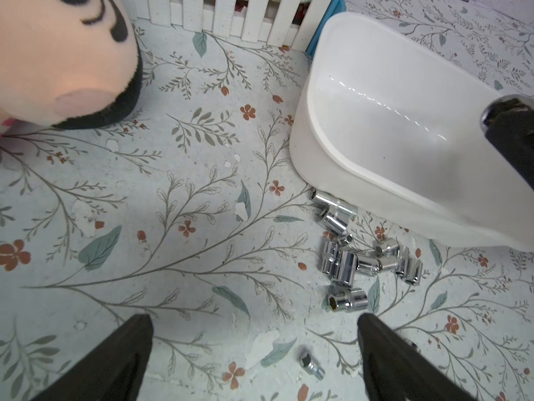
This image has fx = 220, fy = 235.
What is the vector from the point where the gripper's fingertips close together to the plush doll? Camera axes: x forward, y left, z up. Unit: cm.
(1.0, 10.3, 11.1)
